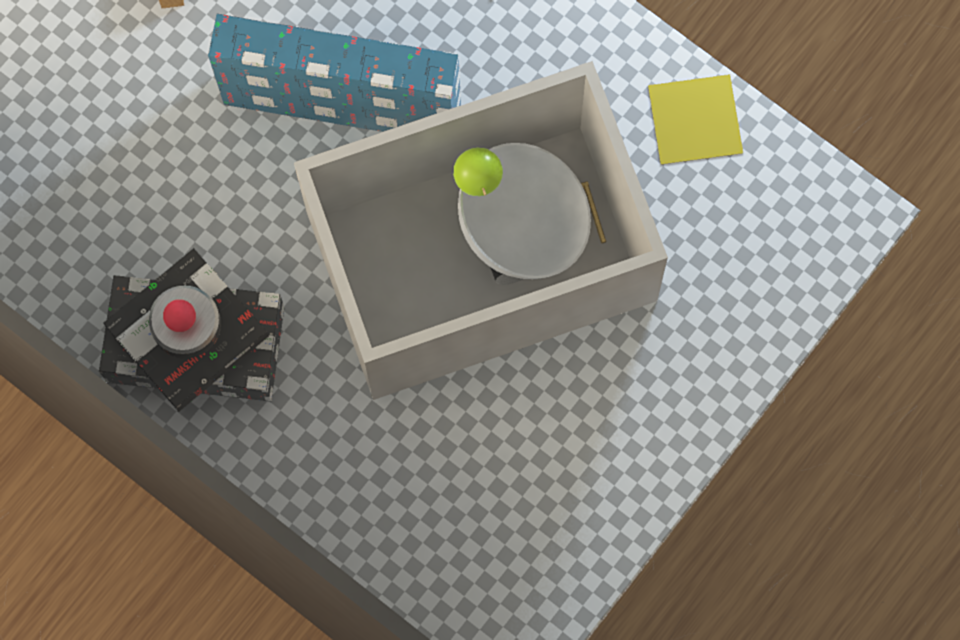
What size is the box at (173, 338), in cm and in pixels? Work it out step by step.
True size ~ 14.5 cm
Edge pixels: (140, 367), (231, 291)
Apparent size = sqrt((231 - 140)**2 + (367 - 291)**2) = 119 px
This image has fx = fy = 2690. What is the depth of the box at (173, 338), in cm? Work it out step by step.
Distance = focal length * true size / apparent size = 2690 * 14.5 / 119 = 327.8 cm
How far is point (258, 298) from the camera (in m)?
3.33
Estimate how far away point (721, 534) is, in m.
3.96
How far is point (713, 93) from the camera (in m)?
3.46
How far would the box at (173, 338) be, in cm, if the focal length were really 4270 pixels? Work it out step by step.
Distance = focal length * true size / apparent size = 4270 * 14.5 / 119 = 520.3 cm
